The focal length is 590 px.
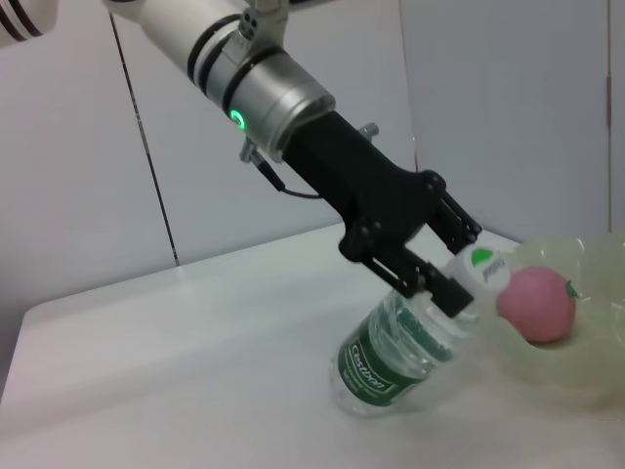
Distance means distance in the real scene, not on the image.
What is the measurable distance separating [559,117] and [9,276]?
71.1 centimetres

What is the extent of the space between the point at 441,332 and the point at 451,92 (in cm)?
51.0

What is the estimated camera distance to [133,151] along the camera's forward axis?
810 millimetres

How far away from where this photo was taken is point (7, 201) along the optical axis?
774mm

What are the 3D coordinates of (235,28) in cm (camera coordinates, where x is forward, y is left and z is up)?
(37.1, 5.2, 12.9)

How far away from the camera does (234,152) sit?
2.816 feet

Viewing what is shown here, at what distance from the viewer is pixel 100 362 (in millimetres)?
619

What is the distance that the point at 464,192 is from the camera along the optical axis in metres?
0.84

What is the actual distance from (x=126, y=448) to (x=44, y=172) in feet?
1.47

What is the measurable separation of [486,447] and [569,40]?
39.7 centimetres

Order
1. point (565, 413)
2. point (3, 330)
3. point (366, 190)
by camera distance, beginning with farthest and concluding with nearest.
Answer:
point (3, 330) > point (565, 413) > point (366, 190)

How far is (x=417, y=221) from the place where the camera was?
358 millimetres

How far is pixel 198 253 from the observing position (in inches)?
34.77

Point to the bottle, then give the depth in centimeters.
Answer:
[390, 357], 40.1 centimeters

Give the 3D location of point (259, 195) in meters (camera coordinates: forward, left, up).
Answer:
(0.888, 0.090, 0.061)

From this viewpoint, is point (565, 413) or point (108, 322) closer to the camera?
point (565, 413)

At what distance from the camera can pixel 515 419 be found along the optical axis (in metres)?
0.43

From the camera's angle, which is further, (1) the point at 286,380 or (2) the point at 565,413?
(1) the point at 286,380

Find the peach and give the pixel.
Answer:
(536, 303)
